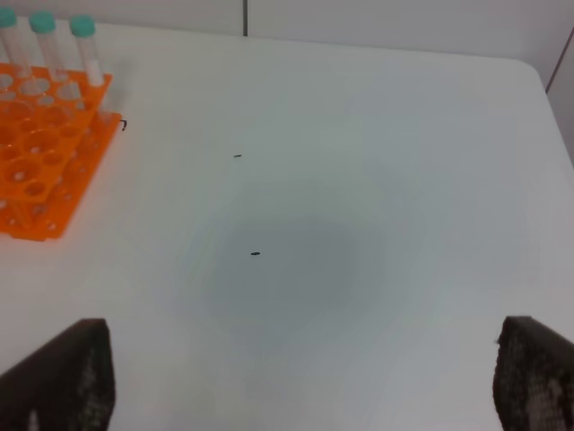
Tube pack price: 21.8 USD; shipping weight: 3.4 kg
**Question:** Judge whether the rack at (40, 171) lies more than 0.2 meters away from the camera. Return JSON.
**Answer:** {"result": true}

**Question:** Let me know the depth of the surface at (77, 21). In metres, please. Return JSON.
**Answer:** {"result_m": 0.485}

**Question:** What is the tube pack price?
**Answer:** The tube pack price is 21.8 USD.

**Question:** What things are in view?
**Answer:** Orange rack, capped tubes, white table, dark gripper fingers

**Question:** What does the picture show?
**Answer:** A mostly bare white tabletop with an orange rack holding teal-capped tubes at the upper left, and blurry dark gripper fingers at the lower corners.

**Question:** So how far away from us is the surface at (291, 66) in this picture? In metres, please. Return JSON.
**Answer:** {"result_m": 0.656}

